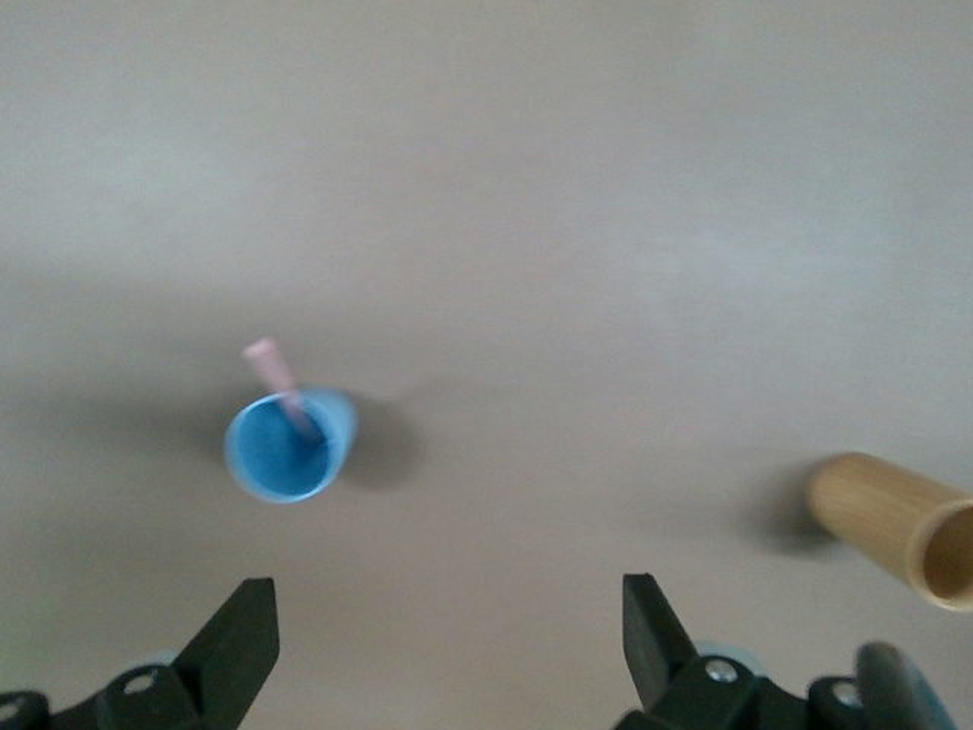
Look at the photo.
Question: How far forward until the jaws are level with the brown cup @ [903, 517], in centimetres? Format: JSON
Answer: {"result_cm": 25.1}

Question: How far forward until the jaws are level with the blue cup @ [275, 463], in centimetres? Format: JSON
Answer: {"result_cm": 29.6}

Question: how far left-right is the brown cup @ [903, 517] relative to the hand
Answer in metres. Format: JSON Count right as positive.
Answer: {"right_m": 0.315}

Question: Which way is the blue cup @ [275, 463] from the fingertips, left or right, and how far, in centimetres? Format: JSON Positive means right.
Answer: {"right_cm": -15.5}

